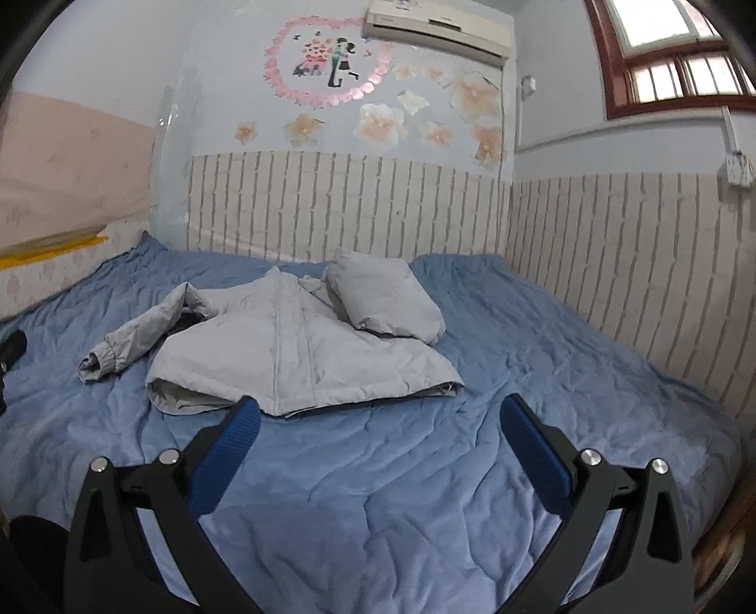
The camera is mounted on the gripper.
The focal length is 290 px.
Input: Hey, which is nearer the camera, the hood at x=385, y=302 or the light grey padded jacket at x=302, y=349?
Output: The light grey padded jacket.
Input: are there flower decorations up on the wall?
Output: yes, several pale ones
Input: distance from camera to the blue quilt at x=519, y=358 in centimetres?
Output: About 66.3 cm.
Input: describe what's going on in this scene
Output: a light grey padded jacket is spread out on a bed covered with a blue quilt, and two black gripper fingers with blue pads reach in from the bottom. behind it, the walls have striped panels on the lower part and flower decorations higher up. there's an air conditioner near the ceiling and a red-brown framed window on the right.
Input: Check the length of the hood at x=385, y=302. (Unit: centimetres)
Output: About 29.8 cm.
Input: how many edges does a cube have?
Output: twelve
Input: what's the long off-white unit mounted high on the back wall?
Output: an air conditioner
